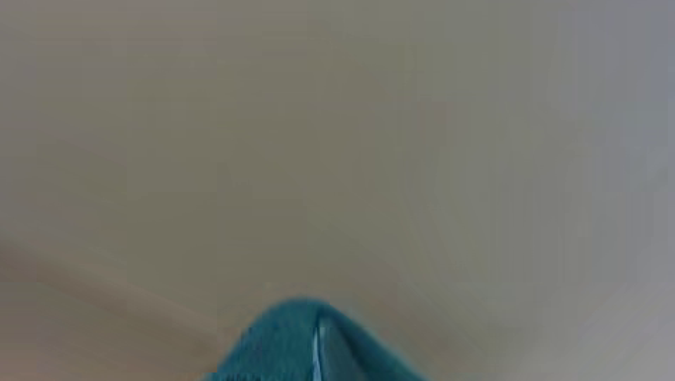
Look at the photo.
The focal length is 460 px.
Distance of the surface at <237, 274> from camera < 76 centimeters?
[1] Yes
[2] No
1
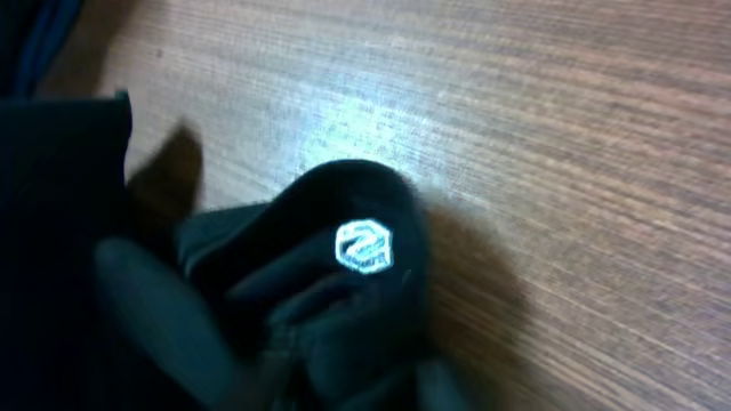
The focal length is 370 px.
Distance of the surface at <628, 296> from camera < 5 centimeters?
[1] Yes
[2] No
2
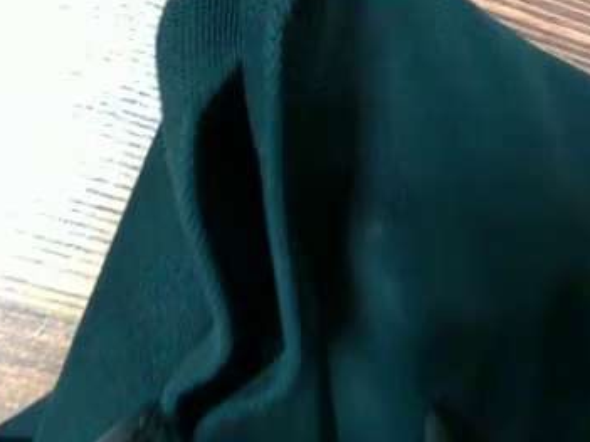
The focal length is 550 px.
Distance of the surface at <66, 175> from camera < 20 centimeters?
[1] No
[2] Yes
2
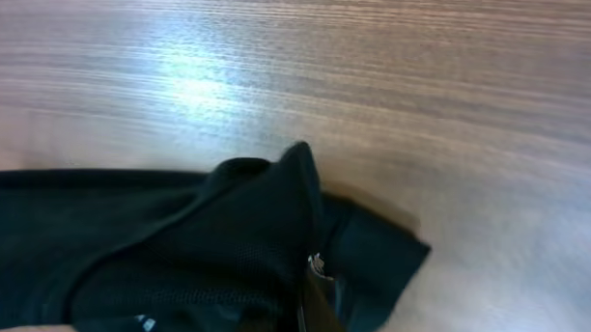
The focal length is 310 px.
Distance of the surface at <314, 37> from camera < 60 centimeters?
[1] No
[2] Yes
2
